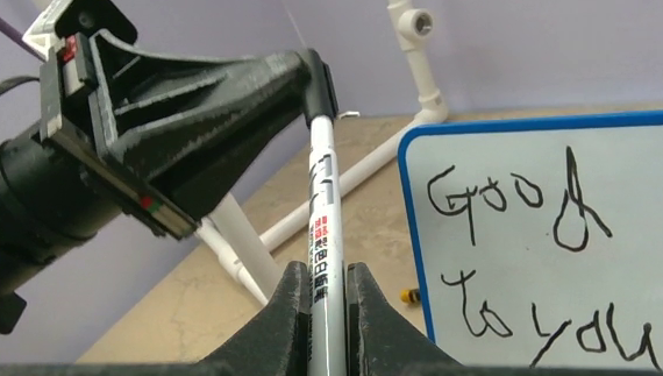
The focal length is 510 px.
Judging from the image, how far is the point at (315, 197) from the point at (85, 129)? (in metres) 0.120 meters or so.
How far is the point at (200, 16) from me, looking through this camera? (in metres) It's about 0.818 meters away.
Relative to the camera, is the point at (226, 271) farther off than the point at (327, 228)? yes
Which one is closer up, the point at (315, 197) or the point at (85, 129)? The point at (315, 197) is closer to the camera.
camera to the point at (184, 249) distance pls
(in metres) The depth is 0.811 meters.
